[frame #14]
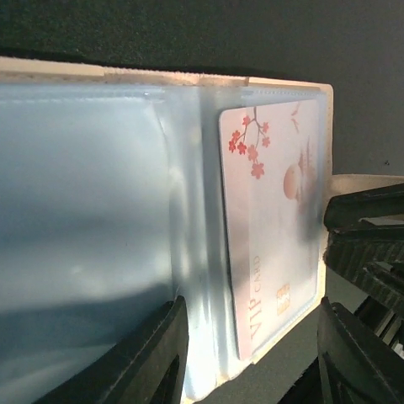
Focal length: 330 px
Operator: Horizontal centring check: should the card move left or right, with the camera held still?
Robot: Left
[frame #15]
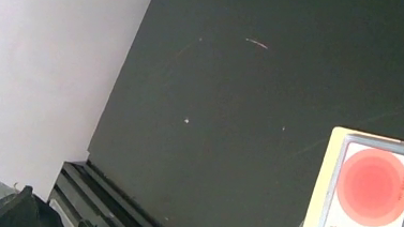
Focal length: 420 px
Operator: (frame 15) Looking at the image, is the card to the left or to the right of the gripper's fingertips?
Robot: Right
